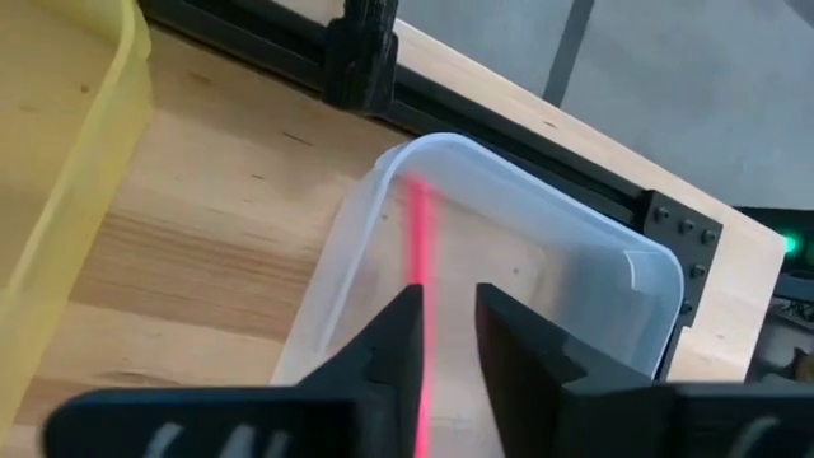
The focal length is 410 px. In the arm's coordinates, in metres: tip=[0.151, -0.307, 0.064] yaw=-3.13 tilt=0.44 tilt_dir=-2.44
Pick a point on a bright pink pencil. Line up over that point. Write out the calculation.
Bright pink pencil: pixel (420, 241)
Going straight down, the gripper lands at: (378, 259)
Error right in the image ≈ 0.019 m
Error up in the image ≈ 0.008 m
Image right, in the arm's axes = (cos(yaw), sin(yaw)) = (cos(-3.13), sin(-3.13)) = (-1.000, -0.012)
Image up, in the arm's axes = (-sin(yaw), cos(yaw)) = (0.012, -1.000)
Move = error right * image right + error up * image up = 0.019 * (-1.000, -0.012) + 0.008 * (0.012, -1.000) = (-0.019, -0.008) m
New position = tip + move = (0.151, -0.307) + (-0.019, -0.008) = (0.132, -0.315) m
Distance to move = sqrt((-0.019)^2 + (-0.008)^2) = 0.021 m
Lined up before moving (within 0.02 m)? 0.021 >= 0.02, so no
